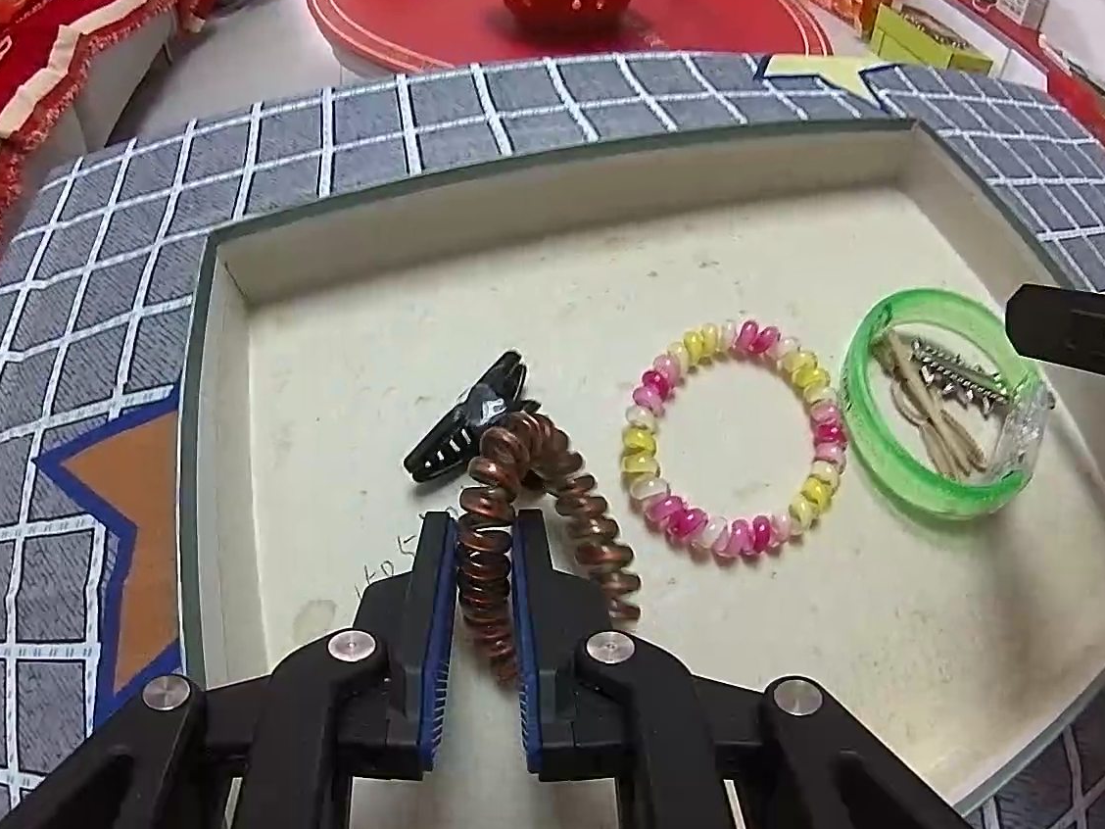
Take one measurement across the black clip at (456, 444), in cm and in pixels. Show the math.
True size ≈ 4.0 cm
Edges: (418, 482), (525, 376)
Apparent size = √((525 - 418)² + (482 - 376)²) = 151 px
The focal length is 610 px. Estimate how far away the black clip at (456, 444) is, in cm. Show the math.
Distance from the camera = focal length × true size / apparent size = 610 × 4.0 / 151 = 16.2 cm
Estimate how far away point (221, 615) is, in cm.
12.1
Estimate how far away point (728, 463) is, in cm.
15.2
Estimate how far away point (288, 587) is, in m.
0.144
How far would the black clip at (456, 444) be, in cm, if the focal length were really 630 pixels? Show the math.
Distance from the camera = focal length × true size / apparent size = 630 × 4.0 / 151 = 16.7 cm
